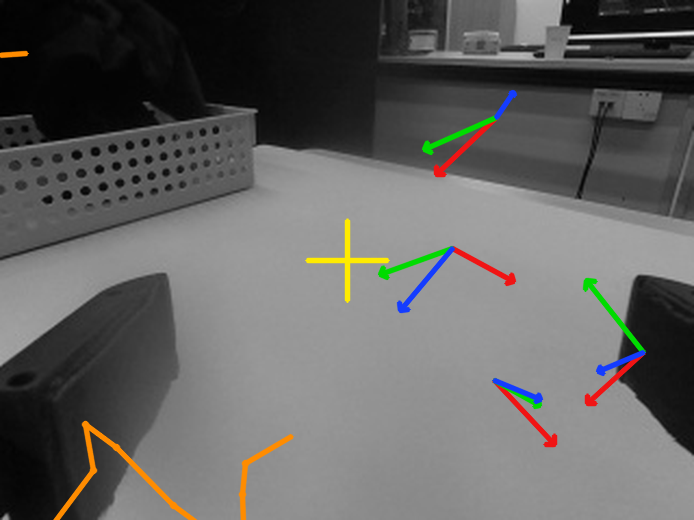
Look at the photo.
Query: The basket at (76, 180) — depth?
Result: Around 39.5 cm.
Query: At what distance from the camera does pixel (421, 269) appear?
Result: About 34.3 cm.
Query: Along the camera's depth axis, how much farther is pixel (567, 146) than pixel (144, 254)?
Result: By about 103.8 cm.
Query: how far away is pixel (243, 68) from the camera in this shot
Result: Looks like 106.8 cm.
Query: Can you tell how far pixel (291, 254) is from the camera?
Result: 37.3 cm from the camera.
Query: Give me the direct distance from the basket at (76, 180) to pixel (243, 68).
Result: roughly 76.8 cm
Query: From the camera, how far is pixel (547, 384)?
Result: Looks like 23.1 cm.
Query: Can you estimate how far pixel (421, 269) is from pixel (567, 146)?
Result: Looks like 129.0 cm.
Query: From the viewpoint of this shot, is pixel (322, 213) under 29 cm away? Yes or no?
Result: no
